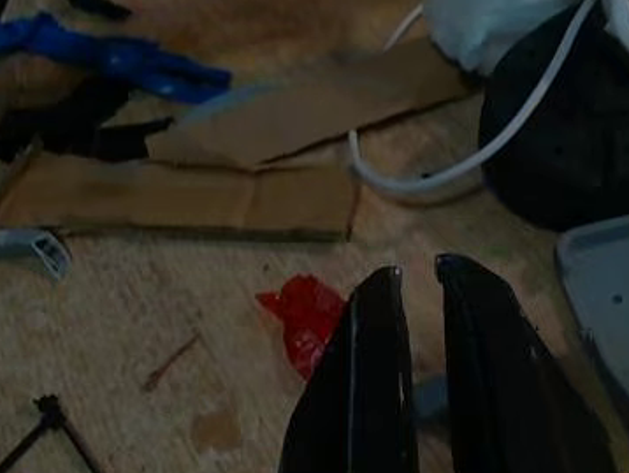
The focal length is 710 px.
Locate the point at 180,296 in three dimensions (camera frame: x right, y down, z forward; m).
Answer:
(-0.047, 0.020, 0.260)

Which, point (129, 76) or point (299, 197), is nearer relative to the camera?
point (299, 197)

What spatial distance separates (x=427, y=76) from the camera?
283mm

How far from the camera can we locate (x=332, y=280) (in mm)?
248

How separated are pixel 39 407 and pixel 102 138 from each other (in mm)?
123

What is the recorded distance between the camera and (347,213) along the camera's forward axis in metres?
0.26

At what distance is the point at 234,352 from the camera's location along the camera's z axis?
9.45 inches

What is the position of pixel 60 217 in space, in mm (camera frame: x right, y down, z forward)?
(-98, -8, 288)

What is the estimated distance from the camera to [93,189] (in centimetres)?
29.5

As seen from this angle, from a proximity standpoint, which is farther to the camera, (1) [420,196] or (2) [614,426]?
(1) [420,196]

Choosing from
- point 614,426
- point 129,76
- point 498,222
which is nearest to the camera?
point 614,426

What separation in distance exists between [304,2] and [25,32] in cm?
14.6

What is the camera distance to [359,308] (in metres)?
0.09

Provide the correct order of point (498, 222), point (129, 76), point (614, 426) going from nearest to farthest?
point (614, 426) < point (498, 222) < point (129, 76)

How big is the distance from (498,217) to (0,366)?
0.18m

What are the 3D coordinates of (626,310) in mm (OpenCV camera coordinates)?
(95, 22, 213)

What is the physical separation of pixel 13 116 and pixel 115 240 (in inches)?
3.76

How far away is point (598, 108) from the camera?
0.727ft

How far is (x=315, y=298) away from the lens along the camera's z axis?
9.44 inches

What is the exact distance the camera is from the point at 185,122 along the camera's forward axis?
11.91 inches

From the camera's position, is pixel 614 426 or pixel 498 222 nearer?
pixel 614 426
